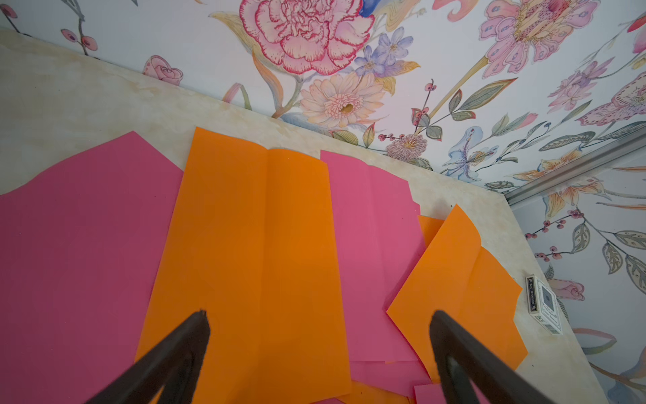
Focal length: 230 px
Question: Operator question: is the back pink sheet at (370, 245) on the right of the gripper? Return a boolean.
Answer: true

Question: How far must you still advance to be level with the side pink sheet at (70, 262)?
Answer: 9.1cm

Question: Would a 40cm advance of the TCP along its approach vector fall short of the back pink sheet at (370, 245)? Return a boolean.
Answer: false

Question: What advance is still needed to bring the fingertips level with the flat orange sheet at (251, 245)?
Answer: 16.0cm

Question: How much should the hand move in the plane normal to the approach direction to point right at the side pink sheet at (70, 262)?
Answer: left by 22.1cm; down by 5.0cm

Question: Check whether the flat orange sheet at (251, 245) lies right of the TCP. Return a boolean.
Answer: false

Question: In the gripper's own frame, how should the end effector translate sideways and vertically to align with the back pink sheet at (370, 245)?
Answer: right by 8.0cm; down by 13.8cm

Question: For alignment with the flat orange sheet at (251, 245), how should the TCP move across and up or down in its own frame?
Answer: left by 8.3cm; down by 8.6cm

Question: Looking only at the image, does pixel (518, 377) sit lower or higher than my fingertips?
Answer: lower

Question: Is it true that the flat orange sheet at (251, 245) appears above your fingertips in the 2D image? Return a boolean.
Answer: true

